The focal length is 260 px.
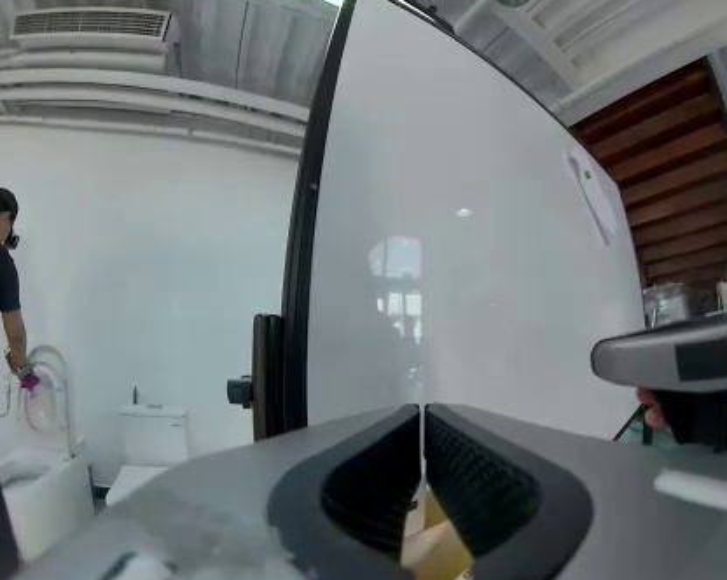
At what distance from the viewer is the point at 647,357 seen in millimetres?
94

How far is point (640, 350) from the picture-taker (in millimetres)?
98

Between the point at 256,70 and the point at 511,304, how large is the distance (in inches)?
85.06

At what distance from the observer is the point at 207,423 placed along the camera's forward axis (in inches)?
58.16

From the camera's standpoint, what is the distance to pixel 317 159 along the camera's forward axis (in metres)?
0.234

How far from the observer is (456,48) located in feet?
1.225

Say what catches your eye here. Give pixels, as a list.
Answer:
- box (437, 559)

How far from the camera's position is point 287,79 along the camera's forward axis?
155.8 cm

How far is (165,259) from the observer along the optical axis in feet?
5.050

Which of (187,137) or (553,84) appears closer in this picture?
(553,84)

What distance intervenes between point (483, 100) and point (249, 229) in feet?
5.655

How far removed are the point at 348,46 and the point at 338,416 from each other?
1.406 ft

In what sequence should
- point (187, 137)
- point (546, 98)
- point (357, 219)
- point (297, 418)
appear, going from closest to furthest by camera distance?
point (297, 418) < point (357, 219) < point (546, 98) < point (187, 137)

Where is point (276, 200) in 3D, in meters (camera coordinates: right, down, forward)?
(-0.649, -0.648, 1.871)

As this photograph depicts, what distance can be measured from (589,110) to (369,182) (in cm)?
218.6

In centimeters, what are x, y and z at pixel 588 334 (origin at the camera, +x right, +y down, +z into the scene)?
(45.0, 10.3, 42.1)

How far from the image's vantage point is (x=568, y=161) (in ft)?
1.651

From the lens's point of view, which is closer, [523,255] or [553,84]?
[523,255]
